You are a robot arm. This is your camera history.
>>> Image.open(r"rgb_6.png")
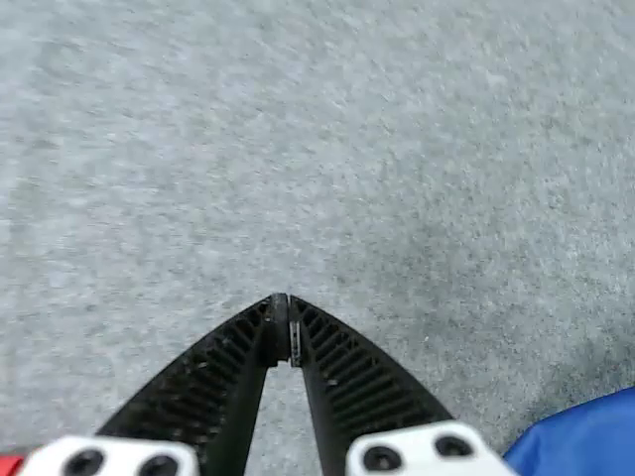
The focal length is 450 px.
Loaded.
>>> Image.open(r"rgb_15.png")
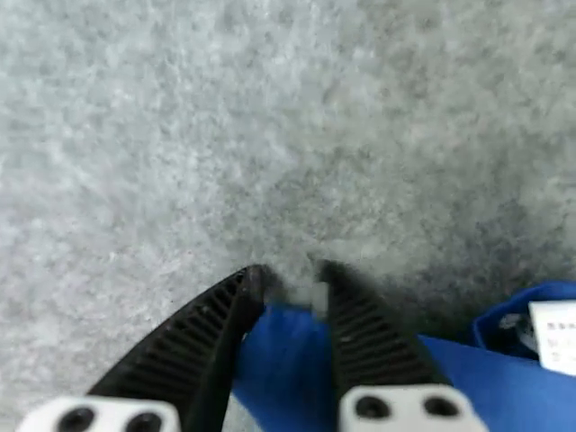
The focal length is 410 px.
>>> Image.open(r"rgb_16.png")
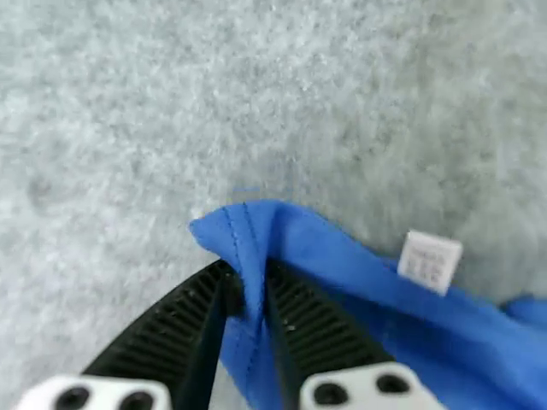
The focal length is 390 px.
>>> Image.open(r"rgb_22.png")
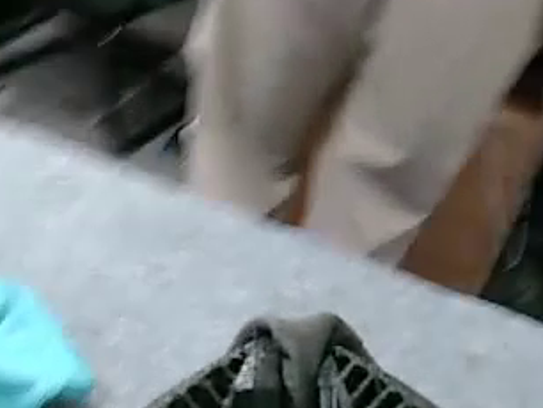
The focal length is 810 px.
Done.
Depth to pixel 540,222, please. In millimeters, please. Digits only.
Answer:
1515
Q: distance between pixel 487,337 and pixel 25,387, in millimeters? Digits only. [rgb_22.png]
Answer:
322
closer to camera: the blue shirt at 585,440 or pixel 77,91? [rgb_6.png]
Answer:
blue shirt at 585,440
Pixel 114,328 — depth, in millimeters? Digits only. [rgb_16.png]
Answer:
136
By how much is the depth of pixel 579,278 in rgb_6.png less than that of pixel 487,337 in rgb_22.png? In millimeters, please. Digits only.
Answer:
277
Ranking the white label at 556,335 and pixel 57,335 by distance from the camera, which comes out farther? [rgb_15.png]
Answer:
pixel 57,335
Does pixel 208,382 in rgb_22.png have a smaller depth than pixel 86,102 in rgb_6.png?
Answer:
Yes
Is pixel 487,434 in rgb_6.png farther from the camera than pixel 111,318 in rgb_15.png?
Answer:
Yes
